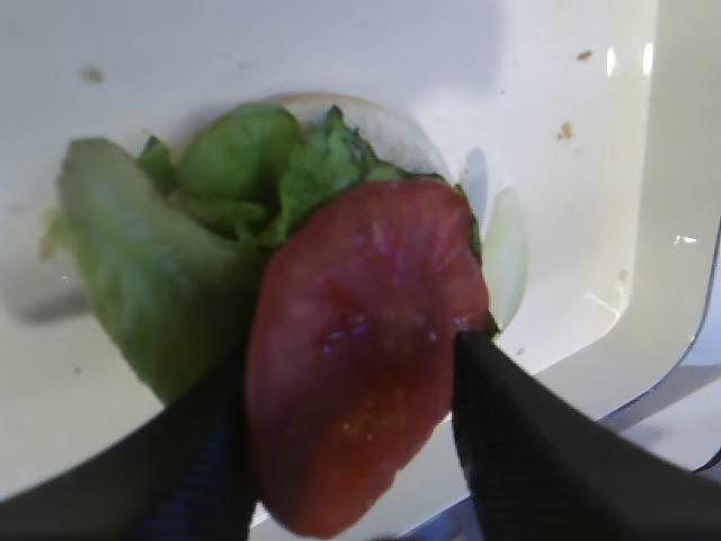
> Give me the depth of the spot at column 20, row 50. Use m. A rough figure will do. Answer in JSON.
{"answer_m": 0.10}
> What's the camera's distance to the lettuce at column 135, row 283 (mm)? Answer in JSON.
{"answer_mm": 100}
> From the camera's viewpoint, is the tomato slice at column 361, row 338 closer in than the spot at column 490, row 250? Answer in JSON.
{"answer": true}
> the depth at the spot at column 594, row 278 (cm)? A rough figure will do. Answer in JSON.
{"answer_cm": 21}
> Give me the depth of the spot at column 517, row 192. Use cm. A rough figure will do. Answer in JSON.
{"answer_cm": 17}
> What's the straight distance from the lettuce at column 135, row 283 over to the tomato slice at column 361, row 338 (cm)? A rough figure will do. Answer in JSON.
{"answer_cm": 4}
